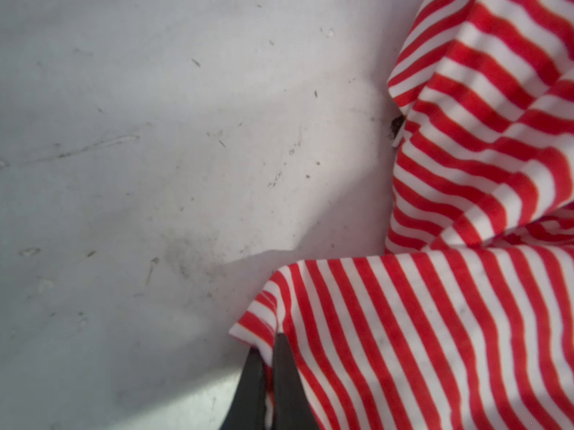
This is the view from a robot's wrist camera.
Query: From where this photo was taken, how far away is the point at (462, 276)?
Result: 8.6 cm
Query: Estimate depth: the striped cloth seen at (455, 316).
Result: 8.6 cm
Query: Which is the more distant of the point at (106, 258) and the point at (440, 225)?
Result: the point at (440, 225)
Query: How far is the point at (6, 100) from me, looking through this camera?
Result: 6.6 cm
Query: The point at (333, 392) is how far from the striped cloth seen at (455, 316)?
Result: 5.0 cm
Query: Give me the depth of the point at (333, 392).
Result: 9.2 cm
